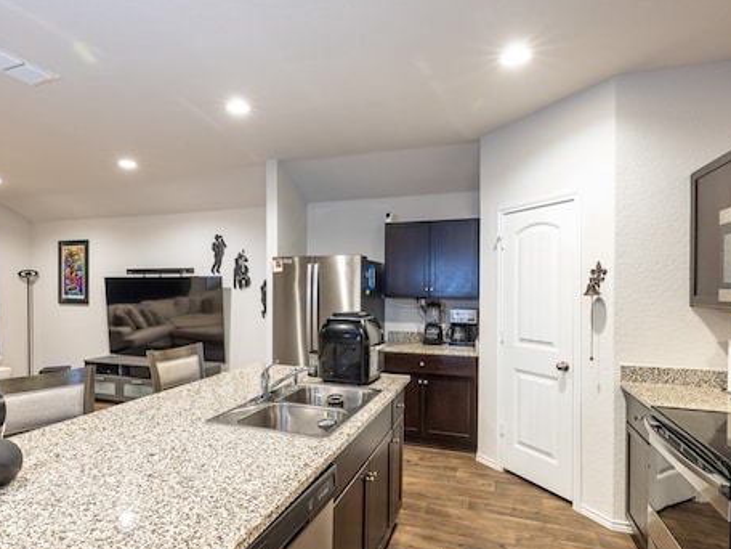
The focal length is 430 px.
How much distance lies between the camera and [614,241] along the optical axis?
8.69 feet

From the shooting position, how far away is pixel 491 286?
11.7ft

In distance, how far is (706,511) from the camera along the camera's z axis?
1.48m

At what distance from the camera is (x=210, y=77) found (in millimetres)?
2611

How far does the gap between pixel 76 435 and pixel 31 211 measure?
620 cm

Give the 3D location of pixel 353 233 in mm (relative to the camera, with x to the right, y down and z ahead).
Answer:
(-154, -459, 4964)

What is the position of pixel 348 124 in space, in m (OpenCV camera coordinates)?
(-0.14, -1.16, 3.41)

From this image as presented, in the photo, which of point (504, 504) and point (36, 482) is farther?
point (504, 504)

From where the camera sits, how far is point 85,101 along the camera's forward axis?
9.56 feet

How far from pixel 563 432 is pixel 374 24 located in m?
2.71

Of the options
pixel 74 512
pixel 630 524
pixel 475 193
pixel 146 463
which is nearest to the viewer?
pixel 74 512

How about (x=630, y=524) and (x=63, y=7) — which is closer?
(x=63, y=7)

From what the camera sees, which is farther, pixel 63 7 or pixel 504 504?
pixel 504 504

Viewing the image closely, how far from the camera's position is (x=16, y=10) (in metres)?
1.93

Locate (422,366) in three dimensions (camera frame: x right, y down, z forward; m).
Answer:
(0.51, 0.86, 3.96)

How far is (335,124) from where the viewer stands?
3403 mm

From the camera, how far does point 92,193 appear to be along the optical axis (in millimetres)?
5502

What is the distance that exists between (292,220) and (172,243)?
212 cm

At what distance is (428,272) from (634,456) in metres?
2.34

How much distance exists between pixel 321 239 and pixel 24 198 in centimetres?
429

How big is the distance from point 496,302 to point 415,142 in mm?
1560

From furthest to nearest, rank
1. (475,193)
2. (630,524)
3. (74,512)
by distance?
(475,193), (630,524), (74,512)

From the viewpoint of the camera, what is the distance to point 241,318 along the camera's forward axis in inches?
211
